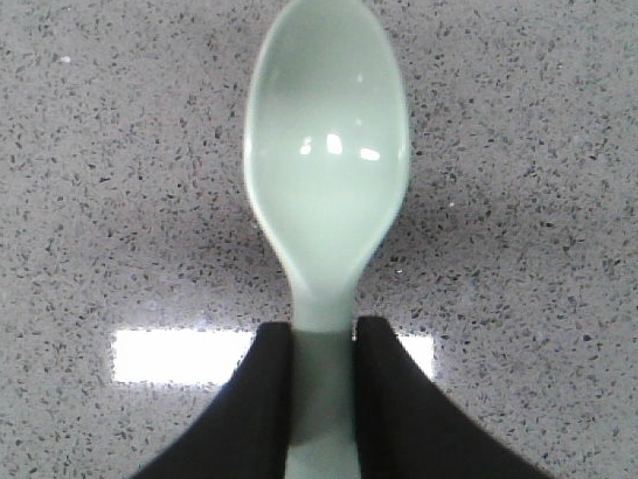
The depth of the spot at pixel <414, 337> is 26.3 centimeters.
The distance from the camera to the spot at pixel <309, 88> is 11.6 centimeters.
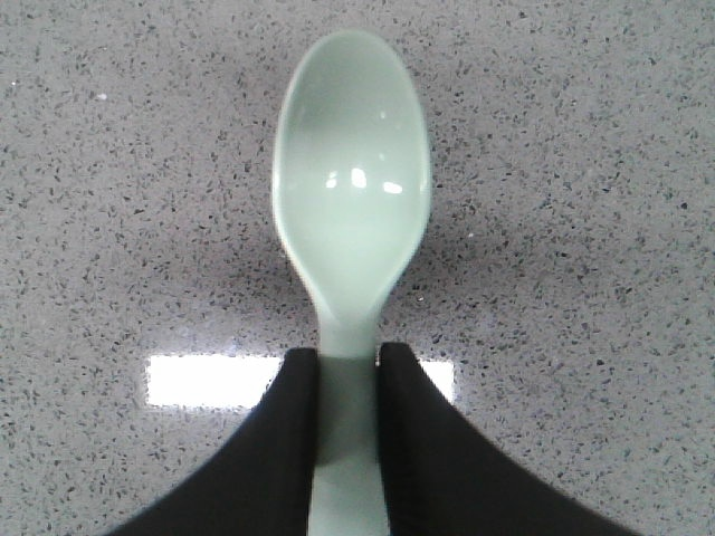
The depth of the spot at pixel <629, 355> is 26.3 centimeters.
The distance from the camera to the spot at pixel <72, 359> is 25.8 centimeters.
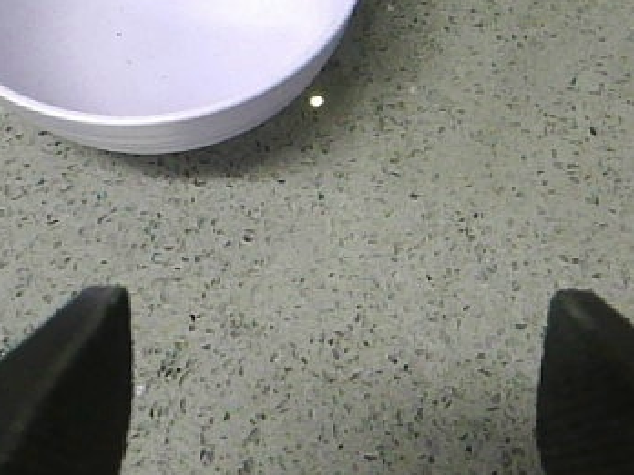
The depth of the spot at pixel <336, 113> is 30.5 centimeters.
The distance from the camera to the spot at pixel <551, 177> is 29.6 centimeters.
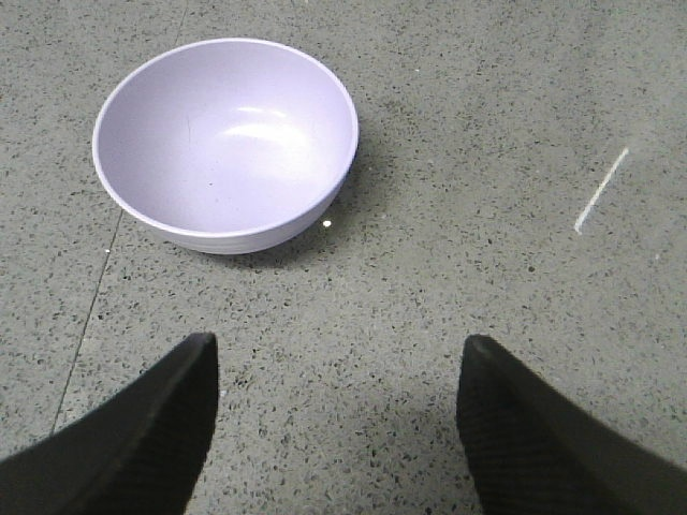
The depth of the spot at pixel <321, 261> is 29.8 centimeters.
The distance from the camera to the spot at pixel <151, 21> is 40.2 centimeters.
